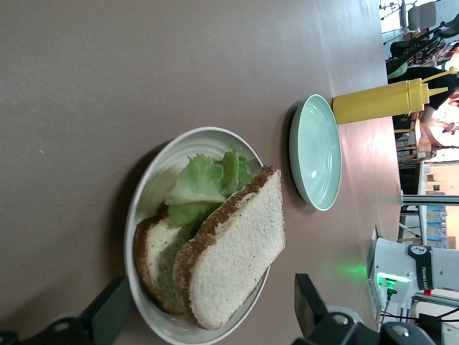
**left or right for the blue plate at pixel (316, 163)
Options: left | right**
right

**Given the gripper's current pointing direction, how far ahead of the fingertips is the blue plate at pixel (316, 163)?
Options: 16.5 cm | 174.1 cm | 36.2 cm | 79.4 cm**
36.2 cm

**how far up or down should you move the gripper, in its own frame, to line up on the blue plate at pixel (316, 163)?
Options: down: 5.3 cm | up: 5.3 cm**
up: 5.3 cm

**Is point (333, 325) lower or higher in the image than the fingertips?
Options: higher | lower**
lower

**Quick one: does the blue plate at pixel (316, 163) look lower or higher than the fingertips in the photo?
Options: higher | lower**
higher

